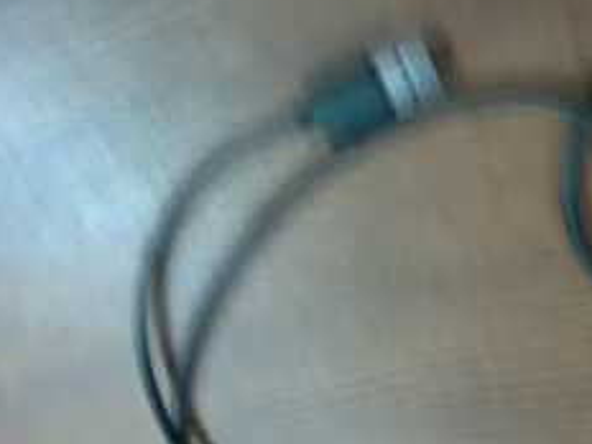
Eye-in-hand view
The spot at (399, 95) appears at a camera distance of 18.7cm.
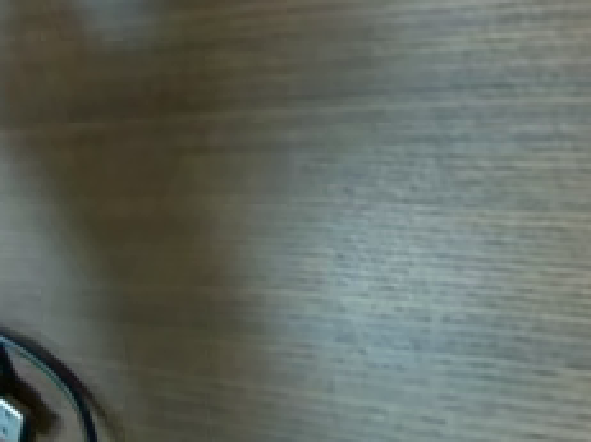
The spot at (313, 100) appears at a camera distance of 21.4cm.
